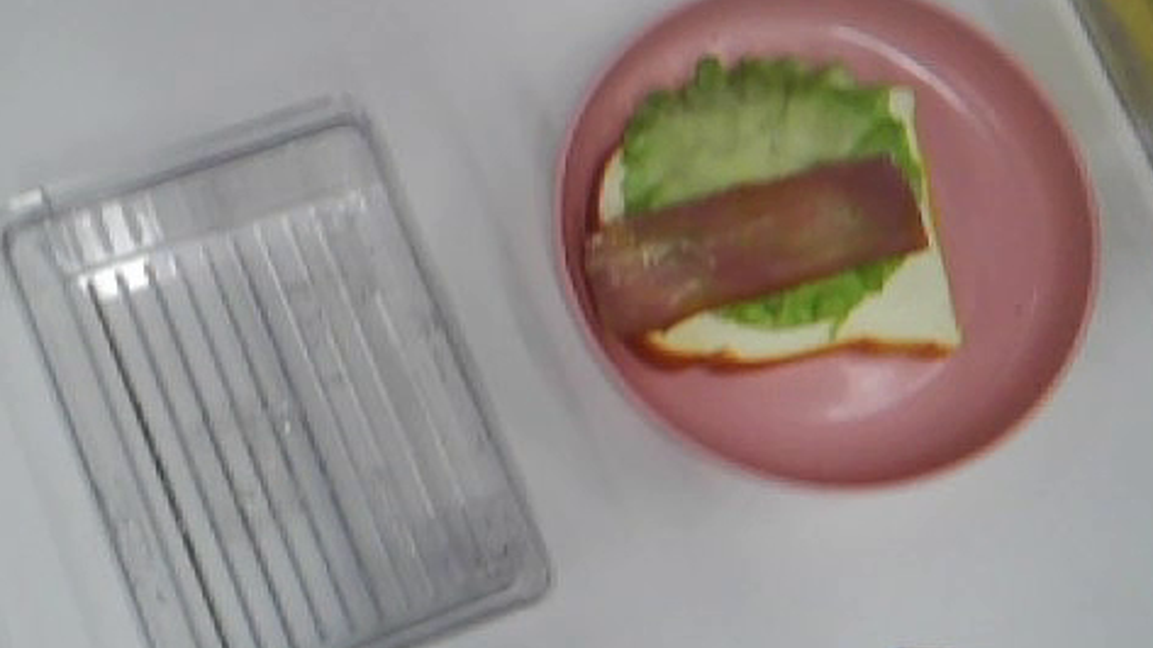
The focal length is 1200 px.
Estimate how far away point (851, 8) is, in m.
0.476
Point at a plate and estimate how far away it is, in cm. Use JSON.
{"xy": [1015, 288], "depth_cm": 47.6}
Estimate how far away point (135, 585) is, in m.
0.437
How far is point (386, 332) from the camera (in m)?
0.460
